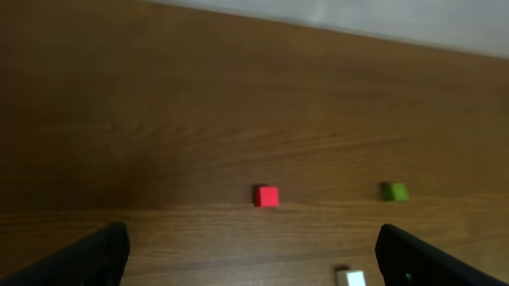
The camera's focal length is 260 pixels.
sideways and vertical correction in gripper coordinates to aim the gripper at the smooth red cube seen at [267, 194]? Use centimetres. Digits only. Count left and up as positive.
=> (-1.2, -15.2)
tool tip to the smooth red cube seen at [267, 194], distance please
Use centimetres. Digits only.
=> 27.1
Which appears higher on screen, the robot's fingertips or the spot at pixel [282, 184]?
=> the spot at pixel [282, 184]
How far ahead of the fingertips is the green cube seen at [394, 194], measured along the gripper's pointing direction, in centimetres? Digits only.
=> 29.9
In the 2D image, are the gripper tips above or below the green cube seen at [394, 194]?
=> below
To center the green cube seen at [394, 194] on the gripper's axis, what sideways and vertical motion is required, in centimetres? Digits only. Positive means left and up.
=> (-23.2, -20.0)
